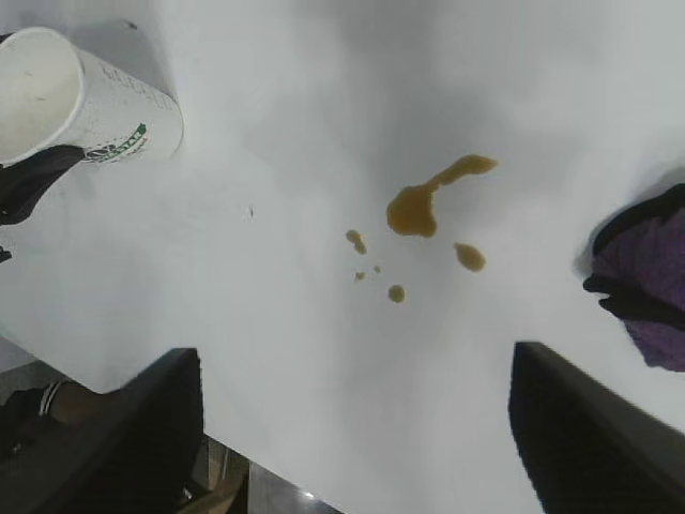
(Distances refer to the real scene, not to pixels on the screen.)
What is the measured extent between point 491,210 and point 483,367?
93mm

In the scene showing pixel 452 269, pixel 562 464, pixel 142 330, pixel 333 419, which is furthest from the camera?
pixel 142 330

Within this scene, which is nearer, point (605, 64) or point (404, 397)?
point (605, 64)

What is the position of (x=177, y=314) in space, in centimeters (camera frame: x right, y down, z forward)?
(-14.0, 5.8, 45.6)

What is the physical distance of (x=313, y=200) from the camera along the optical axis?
36.8cm

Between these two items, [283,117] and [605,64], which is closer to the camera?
[605,64]

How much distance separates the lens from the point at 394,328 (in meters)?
0.35

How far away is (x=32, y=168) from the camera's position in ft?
1.04

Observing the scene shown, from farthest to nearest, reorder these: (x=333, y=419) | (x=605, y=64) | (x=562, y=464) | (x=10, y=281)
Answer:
(x=10, y=281), (x=333, y=419), (x=605, y=64), (x=562, y=464)

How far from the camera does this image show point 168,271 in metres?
0.45

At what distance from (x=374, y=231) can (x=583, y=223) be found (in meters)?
0.12

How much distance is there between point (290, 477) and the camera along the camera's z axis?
0.42 meters

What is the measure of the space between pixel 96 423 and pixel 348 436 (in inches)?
12.40

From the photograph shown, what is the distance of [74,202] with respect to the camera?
505 millimetres

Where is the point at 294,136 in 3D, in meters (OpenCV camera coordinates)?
(-0.034, -0.073, 0.369)

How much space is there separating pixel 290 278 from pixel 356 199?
8.0 centimetres

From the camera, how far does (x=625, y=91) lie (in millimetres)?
263

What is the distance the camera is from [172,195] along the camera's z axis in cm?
43.7

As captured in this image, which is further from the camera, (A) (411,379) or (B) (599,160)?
(A) (411,379)

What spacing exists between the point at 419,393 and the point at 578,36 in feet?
0.72

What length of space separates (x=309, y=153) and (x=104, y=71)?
12.9 centimetres

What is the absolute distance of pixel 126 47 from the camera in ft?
1.44

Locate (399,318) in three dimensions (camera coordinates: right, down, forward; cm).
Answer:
(3.4, 4.7, 34.7)
